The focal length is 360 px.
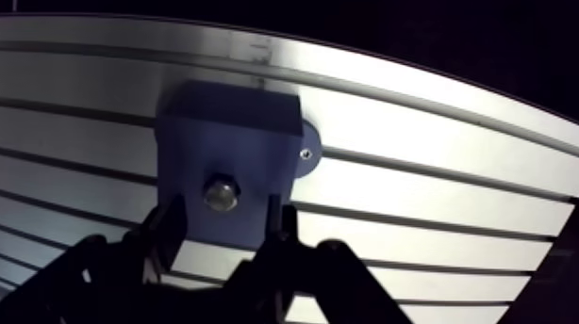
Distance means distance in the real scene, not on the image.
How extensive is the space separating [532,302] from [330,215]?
7.471 feet

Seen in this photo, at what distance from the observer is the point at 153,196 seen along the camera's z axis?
0.28m

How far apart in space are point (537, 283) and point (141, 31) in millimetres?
2313

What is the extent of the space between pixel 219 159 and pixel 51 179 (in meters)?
0.20

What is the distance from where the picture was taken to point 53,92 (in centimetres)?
23.4

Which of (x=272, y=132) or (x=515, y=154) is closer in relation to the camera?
(x=272, y=132)

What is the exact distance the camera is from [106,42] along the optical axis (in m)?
0.22

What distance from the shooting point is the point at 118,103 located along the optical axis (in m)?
0.24

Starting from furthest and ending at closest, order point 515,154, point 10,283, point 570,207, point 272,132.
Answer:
point 10,283
point 570,207
point 515,154
point 272,132

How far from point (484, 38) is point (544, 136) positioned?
2.182 feet

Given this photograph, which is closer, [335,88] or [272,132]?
[272,132]

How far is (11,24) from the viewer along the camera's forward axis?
20.6cm

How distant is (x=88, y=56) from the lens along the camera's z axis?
0.22m

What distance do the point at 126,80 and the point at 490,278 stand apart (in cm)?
38.7

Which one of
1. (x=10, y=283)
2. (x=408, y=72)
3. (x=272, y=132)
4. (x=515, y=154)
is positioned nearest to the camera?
(x=272, y=132)

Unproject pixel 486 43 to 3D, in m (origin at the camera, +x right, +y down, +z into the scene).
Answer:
(0.502, -0.306, 0.792)

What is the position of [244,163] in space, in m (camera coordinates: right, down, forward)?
(-0.022, 0.001, 0.181)

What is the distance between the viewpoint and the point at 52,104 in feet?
0.80

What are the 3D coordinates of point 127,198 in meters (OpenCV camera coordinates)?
(-0.135, 0.030, 0.279)

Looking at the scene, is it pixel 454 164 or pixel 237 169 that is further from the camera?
pixel 454 164

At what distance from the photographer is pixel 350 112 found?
244 millimetres

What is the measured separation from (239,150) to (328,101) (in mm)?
89

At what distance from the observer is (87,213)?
29.2 centimetres
